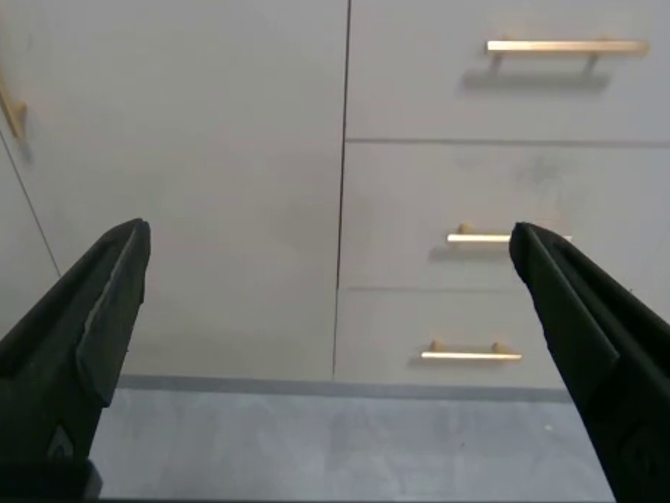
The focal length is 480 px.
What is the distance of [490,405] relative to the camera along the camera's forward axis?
811 millimetres

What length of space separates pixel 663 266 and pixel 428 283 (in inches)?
10.90

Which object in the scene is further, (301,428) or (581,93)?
(301,428)

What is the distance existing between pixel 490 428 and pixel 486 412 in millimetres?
26

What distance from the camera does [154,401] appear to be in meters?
0.854

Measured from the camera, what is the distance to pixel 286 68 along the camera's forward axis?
1.470 feet

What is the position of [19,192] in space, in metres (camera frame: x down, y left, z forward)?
(-0.068, 0.366, 0.533)

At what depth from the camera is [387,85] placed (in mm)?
460

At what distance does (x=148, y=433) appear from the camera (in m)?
0.816

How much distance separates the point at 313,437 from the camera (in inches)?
32.16

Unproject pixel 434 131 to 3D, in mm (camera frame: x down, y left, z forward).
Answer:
(-120, -100, 489)

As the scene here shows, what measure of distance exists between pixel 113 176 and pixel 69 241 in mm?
122

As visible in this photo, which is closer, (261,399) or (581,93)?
(581,93)

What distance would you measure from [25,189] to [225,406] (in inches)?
19.75

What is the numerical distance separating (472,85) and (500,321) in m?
0.329

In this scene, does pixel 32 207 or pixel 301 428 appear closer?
pixel 32 207

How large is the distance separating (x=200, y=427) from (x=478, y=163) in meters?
0.636

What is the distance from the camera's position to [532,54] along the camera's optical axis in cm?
44.1

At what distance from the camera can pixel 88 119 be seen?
0.477 metres

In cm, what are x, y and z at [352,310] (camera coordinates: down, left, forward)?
(7.7, -2.3, 64.0)

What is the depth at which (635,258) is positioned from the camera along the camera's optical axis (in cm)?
59.6
